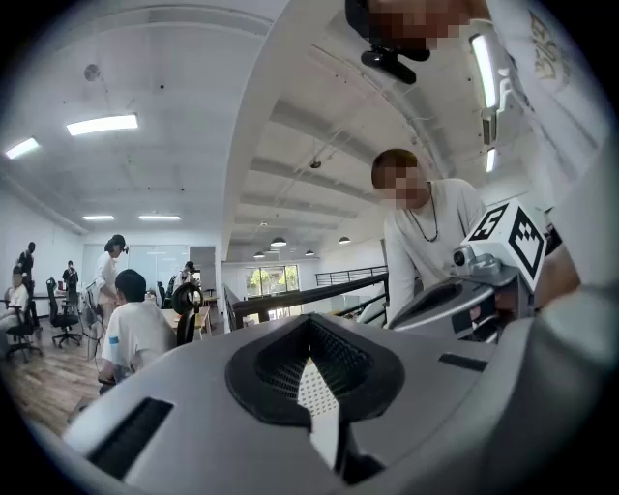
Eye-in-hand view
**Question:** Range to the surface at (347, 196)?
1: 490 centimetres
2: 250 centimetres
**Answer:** 1

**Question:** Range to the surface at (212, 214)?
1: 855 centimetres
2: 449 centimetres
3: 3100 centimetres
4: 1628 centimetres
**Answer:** 2

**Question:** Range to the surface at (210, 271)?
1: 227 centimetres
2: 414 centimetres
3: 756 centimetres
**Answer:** 2

